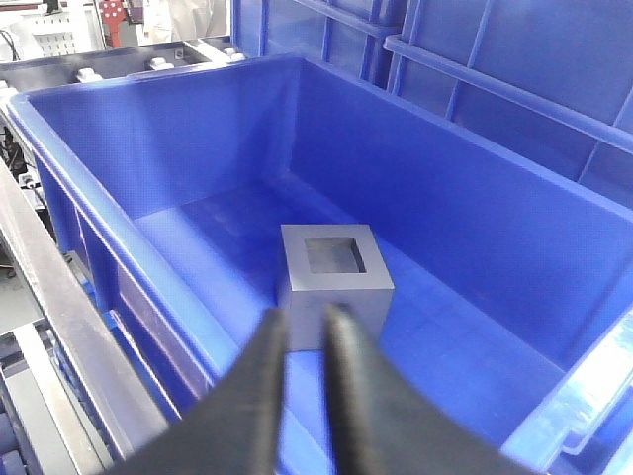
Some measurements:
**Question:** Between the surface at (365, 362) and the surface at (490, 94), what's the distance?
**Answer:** 61.2 cm.

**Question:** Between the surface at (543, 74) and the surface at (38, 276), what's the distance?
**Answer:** 59.2 cm.

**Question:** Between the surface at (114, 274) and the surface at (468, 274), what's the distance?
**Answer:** 34.7 cm.

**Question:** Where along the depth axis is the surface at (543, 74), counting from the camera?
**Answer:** 57.9 cm.

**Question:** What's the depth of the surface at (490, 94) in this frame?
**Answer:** 62.7 cm.

